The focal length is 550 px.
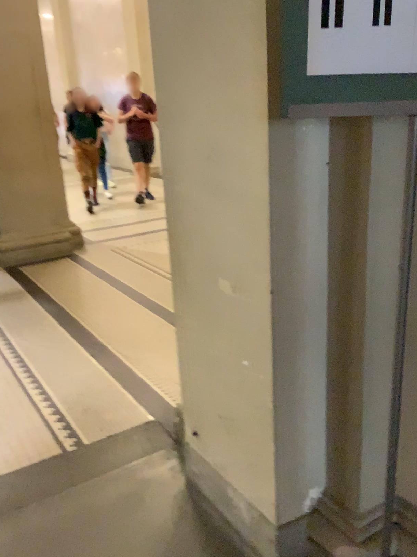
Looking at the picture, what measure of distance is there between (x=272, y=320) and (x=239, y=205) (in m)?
0.32

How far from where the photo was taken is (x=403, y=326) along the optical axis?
1456mm

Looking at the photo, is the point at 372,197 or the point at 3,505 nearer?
the point at 372,197

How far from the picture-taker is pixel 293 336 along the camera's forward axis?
153 cm

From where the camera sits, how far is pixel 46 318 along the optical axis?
3942mm

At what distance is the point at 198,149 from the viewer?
1581 millimetres

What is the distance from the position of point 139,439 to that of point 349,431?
121 centimetres

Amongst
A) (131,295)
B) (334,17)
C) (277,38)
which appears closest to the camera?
(334,17)

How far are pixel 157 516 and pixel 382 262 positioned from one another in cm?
129

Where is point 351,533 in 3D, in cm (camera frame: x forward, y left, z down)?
(160, -42, 75)

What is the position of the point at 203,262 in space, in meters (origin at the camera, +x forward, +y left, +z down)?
(1.70, 0.02, -0.05)

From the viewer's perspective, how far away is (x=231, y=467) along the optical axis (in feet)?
6.00

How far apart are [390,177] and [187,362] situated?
0.96 meters

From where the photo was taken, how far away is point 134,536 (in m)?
1.94

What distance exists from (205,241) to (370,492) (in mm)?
866

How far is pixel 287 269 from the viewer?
146 cm

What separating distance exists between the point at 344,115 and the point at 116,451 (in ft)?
6.04

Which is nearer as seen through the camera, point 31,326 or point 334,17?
point 334,17

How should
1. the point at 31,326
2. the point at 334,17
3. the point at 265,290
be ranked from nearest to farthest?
1. the point at 334,17
2. the point at 265,290
3. the point at 31,326

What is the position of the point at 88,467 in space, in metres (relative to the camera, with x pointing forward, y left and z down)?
(2.33, 0.51, 0.80)

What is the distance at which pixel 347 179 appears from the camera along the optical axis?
1363mm

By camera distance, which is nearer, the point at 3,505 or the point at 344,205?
the point at 344,205

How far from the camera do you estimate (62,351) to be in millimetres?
3389
